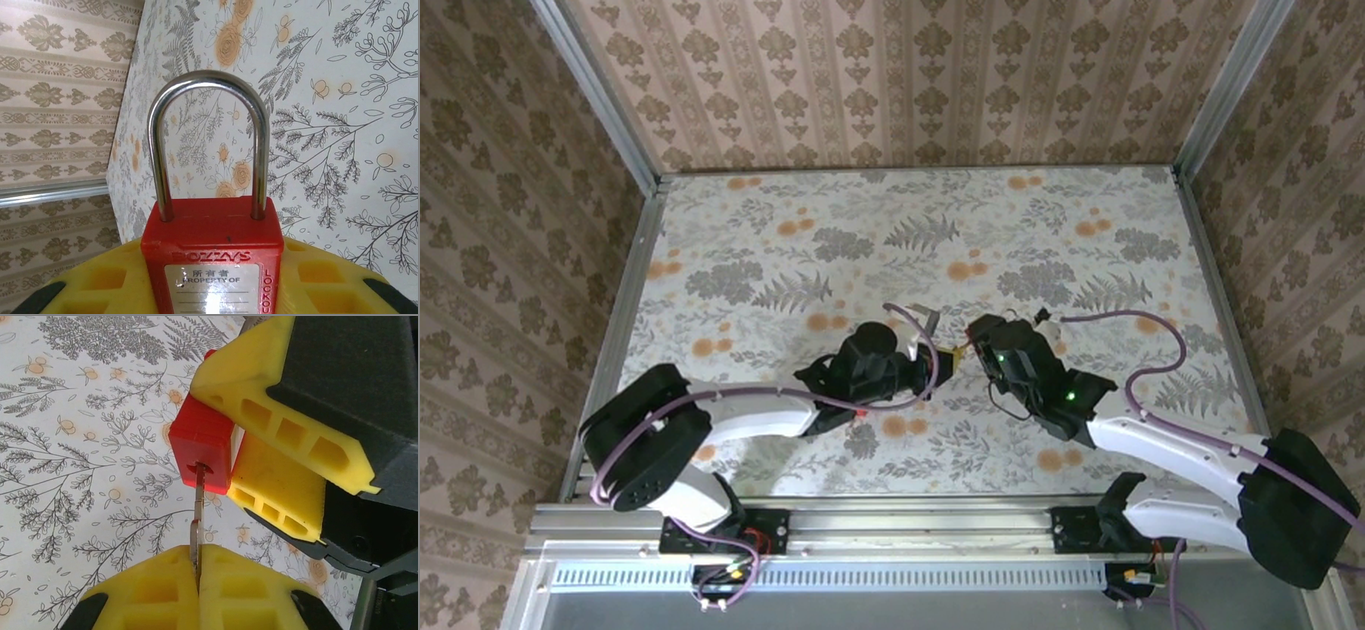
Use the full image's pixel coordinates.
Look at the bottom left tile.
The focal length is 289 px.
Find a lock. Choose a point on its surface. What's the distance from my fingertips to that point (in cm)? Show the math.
Where the fingertips would meet: at (200, 559), depth ≈ 9.4 cm
Lock: at (204, 444), depth ≈ 9.3 cm
Ahead = object depth - fingertip depth = 9.3 - 9.4 = -0.1 cm
Right of the fingertips ≈ 0.1 cm
Down from the fingertips ≈ -3.7 cm
Distance = √(ahead² + right² + down²) = √((-0.1)² + 0.1² + (-3.7)²) = 3.7 cm
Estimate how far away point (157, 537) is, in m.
0.225
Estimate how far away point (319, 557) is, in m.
0.119
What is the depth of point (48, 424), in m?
0.224
